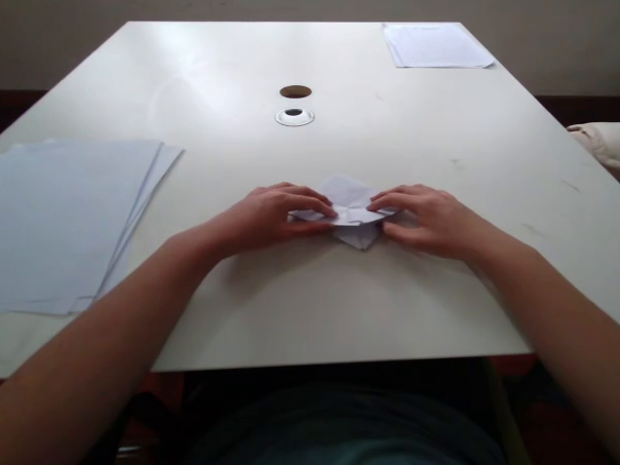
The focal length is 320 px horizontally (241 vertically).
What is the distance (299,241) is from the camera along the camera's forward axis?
0.370 metres

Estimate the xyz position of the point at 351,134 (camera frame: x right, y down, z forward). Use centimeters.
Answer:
(6.7, -20.6, 47.8)

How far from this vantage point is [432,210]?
31.1 cm

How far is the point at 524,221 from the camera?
0.377m

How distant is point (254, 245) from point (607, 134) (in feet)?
3.585

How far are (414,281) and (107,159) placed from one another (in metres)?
0.467

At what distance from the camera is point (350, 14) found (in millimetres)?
1151

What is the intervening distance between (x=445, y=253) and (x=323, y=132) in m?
0.313

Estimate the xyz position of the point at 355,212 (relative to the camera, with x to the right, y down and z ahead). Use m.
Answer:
(0.054, -0.032, 0.381)

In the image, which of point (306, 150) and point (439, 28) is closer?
point (306, 150)

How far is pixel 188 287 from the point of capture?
12.33 inches

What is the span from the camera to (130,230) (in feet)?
1.307

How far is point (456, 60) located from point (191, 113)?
58.3 cm

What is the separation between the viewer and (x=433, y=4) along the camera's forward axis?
1143mm

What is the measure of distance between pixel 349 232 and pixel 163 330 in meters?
0.209

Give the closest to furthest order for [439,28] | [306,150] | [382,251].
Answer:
[382,251]
[306,150]
[439,28]

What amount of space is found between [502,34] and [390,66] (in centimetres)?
114.2

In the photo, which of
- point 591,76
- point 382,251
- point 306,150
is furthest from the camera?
point 591,76

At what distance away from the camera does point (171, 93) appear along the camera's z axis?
566mm

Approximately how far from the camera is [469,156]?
44.4 cm

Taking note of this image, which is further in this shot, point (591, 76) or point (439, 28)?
point (591, 76)

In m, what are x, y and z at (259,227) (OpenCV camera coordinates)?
(-0.048, -0.008, 0.319)
